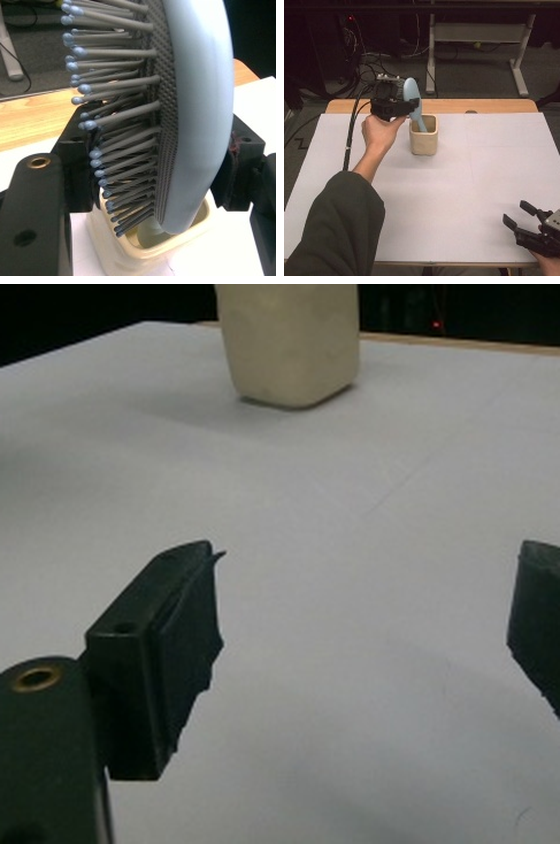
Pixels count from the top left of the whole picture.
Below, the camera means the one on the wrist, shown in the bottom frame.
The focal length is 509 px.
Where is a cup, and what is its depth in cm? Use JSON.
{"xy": [290, 341], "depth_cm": 32.8}
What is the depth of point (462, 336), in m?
1.762
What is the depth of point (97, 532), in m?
0.255
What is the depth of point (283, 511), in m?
0.255
